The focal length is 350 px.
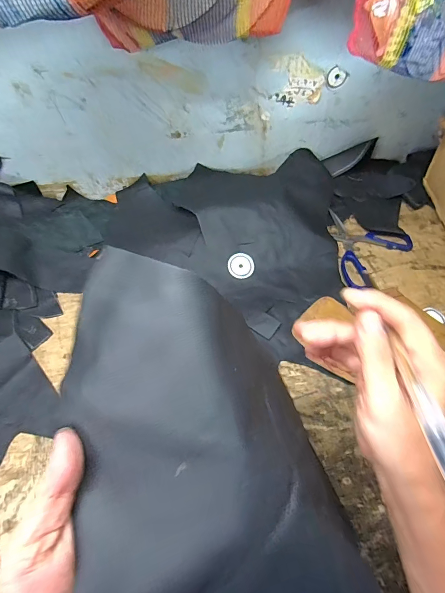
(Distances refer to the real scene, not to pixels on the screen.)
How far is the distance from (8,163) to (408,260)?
2.205 ft

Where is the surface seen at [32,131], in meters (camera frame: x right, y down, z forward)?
(-0.287, -0.251, 0.527)

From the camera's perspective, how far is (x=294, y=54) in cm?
48.9

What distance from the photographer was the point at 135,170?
0.609 m

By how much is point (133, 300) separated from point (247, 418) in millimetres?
90

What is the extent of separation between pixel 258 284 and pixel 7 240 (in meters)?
0.373

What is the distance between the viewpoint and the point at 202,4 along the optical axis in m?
0.343

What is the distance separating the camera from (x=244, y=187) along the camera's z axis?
1.931 ft

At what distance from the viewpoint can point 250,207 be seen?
21.47 inches

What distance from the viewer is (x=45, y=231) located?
55.1 cm

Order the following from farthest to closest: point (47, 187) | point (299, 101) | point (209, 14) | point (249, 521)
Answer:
point (47, 187) → point (299, 101) → point (209, 14) → point (249, 521)

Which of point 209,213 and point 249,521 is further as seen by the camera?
point 209,213

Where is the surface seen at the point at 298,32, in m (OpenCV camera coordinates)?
(0.106, -0.370, 0.466)

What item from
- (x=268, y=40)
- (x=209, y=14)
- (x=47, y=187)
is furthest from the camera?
(x=47, y=187)

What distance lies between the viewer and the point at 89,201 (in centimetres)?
62.6

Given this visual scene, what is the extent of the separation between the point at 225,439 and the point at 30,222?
1.752ft

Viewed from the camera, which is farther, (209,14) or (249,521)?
(209,14)

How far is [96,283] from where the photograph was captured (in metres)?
0.202

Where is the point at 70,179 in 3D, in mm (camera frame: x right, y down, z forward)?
(-264, -204, 605)

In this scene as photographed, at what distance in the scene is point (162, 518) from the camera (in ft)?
0.582

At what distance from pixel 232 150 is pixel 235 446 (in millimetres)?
543

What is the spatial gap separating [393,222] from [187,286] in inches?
21.61

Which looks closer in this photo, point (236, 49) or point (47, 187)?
point (236, 49)
